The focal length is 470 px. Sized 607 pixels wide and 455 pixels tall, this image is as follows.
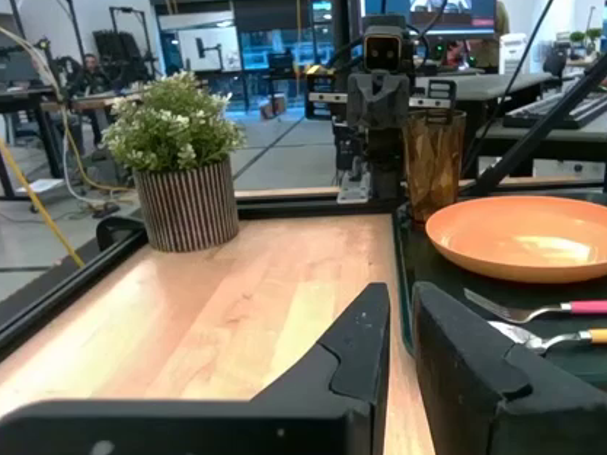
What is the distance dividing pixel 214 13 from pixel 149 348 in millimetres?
5433

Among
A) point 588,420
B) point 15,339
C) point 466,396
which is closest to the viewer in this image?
point 588,420

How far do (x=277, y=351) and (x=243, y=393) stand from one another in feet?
0.189

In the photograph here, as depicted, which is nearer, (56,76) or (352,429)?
(352,429)

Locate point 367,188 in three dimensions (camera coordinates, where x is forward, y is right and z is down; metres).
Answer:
(0.783, 0.108, -0.065)

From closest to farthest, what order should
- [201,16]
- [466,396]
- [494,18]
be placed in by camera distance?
[466,396]
[494,18]
[201,16]

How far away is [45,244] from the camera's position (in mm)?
3386

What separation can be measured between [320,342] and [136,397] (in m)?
0.357

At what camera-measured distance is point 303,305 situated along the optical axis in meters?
0.496

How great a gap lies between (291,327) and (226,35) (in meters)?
5.304

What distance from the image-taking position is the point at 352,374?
2.55 inches

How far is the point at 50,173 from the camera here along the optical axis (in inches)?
186.78

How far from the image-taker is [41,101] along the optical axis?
13.140ft

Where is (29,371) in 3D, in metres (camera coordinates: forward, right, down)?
(0.439, -0.238, 0.127)

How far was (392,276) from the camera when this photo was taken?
0.532m

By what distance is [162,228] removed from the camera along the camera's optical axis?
67.1cm

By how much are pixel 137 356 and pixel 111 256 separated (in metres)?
0.243

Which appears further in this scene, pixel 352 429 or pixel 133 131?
pixel 133 131

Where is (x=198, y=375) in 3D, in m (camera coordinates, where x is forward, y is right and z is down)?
(0.403, -0.086, 0.124)

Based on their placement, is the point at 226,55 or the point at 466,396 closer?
the point at 466,396

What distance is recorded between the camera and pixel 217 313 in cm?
50.4

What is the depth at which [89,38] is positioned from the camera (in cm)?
517.2

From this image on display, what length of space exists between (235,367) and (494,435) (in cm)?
37.5
